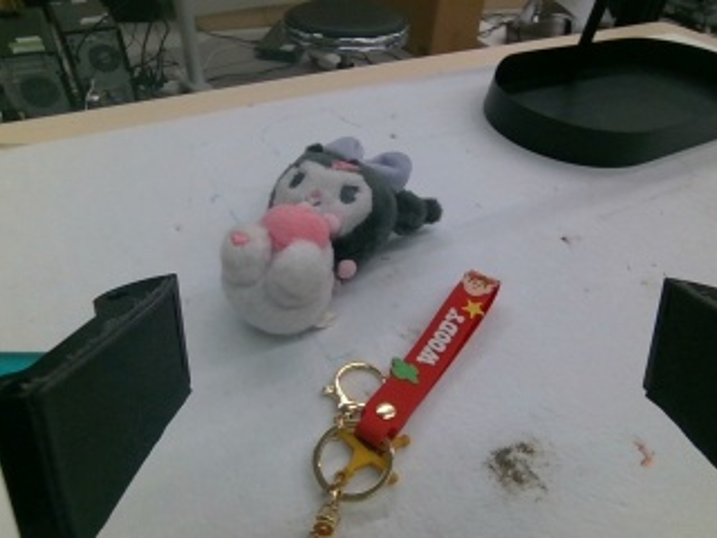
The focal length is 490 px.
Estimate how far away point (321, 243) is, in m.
0.207
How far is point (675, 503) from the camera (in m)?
0.183
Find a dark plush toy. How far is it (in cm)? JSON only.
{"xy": [348, 184], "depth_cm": 23.3}
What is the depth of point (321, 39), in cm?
111.7
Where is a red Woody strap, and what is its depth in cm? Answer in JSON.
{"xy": [417, 370], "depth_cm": 20.8}
